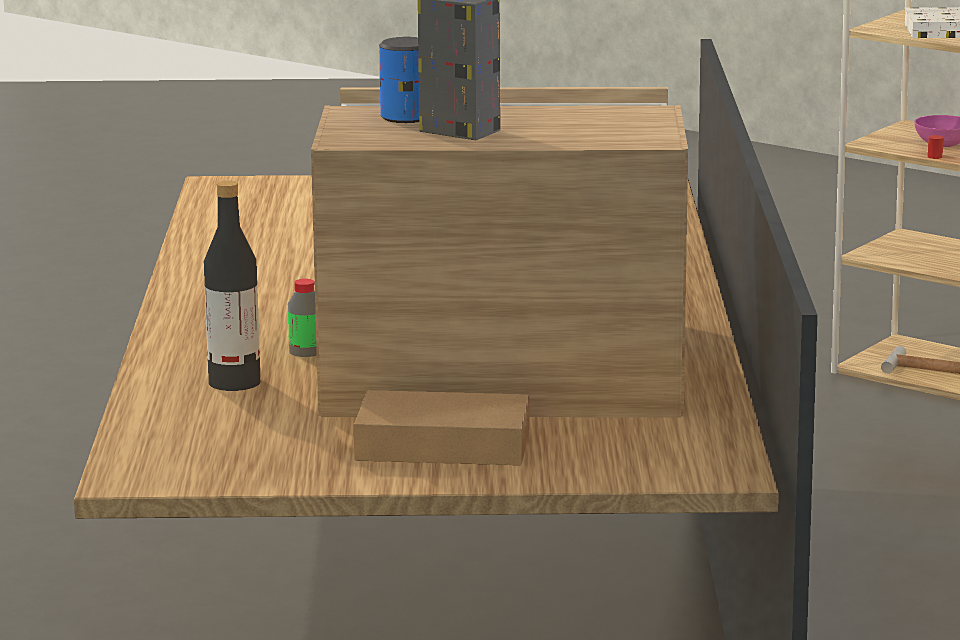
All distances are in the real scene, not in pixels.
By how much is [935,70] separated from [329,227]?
381.9cm

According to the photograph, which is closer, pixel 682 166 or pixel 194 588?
pixel 682 166

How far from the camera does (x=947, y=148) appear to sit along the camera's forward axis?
18.846ft

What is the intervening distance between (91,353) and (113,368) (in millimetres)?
116

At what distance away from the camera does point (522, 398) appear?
3.836 meters

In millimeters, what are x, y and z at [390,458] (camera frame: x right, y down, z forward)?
(-121, 187, 3756)

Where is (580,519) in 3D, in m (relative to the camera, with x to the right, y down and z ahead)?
(0.187, 0.370, 5.172)

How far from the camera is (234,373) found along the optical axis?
402.0cm

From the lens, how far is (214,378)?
4034 millimetres

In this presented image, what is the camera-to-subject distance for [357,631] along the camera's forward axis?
4713mm

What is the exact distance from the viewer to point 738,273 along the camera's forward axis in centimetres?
439.3

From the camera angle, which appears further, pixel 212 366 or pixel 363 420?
pixel 212 366

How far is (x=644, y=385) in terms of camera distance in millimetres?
3898

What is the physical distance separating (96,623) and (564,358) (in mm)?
1248

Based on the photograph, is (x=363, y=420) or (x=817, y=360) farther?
(x=817, y=360)

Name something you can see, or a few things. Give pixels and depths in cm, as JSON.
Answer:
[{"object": "box", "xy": [442, 427], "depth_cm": 373.5}, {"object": "bottle", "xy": [231, 300], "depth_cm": 398.5}]

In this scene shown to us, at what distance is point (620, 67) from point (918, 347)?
2140 mm

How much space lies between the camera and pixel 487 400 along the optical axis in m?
3.829
